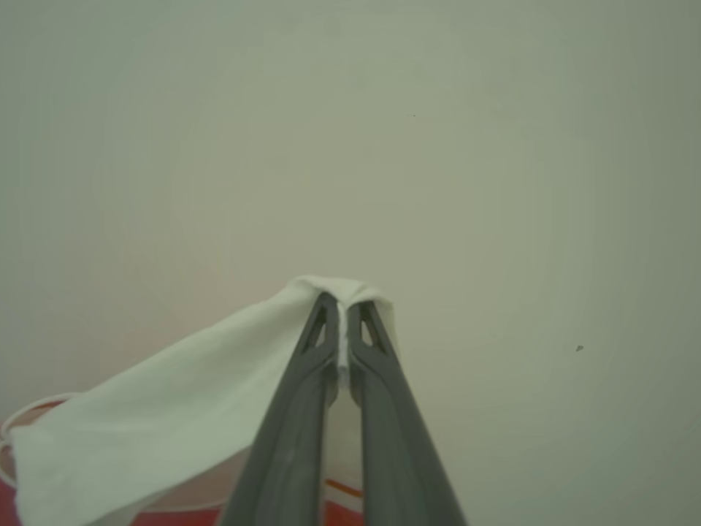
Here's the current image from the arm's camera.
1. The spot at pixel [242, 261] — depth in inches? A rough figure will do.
13
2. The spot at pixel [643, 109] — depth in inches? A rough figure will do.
12
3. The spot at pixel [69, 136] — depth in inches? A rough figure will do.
14
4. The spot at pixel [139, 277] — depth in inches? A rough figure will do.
14
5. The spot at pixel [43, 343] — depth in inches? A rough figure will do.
14
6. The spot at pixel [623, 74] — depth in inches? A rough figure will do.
12
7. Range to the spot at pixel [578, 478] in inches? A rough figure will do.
12
